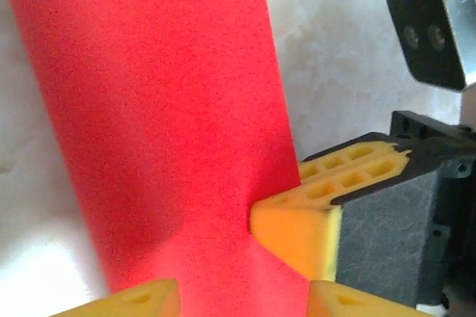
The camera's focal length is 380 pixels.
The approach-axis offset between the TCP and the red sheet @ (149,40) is 0.046 m.
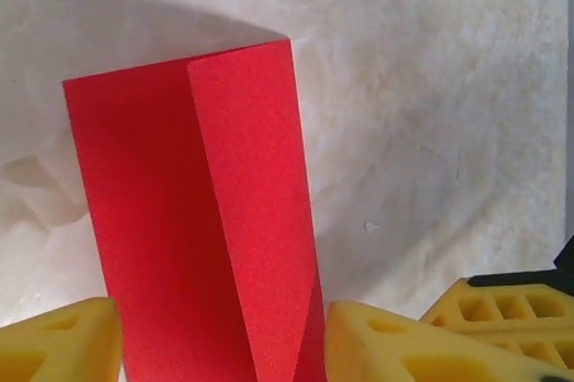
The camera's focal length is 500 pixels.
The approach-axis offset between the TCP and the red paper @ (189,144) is 0.031 m.
